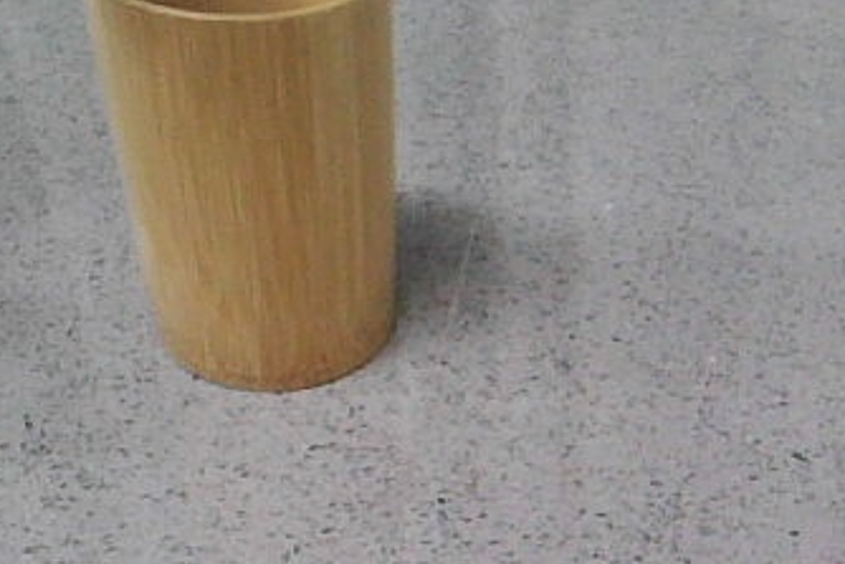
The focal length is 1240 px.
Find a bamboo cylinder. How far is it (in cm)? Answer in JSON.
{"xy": [206, 72], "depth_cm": 31.7}
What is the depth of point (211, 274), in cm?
36.5
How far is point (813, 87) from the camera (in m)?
0.578
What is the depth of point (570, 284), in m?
0.459
